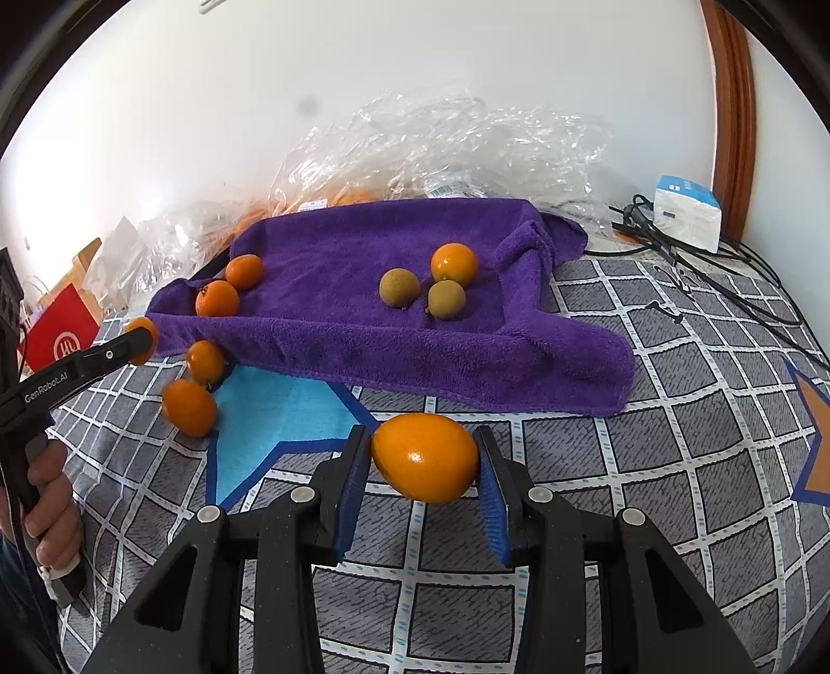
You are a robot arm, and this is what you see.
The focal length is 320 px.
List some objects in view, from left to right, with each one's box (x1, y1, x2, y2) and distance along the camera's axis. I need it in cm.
1. purple towel: [148, 199, 634, 415]; 23.1 cm
2. clear plastic bag: [270, 88, 610, 219]; 33.7 cm
3. brown round fruit: [379, 268, 420, 308]; 20.7 cm
4. brown round fruit: [427, 280, 466, 320]; 19.2 cm
5. black cable: [585, 194, 830, 372]; 27.6 cm

